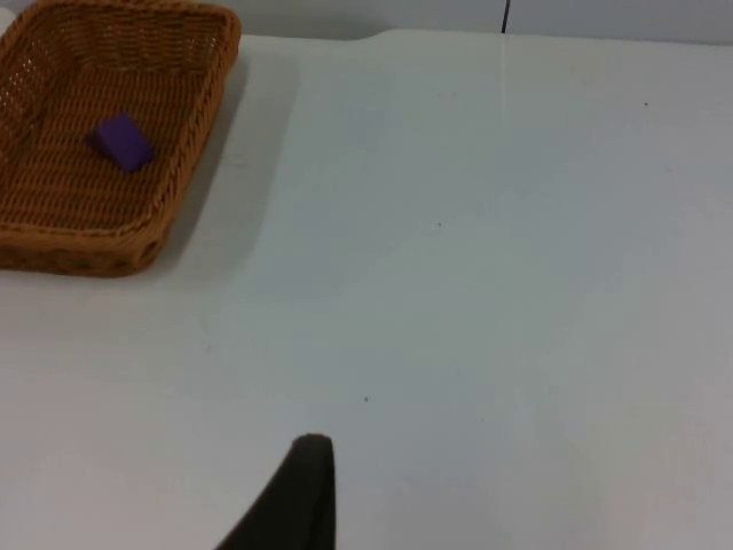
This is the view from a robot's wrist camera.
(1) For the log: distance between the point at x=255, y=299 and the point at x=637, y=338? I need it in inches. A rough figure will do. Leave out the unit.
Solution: 10
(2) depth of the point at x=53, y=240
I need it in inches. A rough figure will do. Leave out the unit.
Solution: 18
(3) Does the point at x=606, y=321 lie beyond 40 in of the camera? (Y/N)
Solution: N
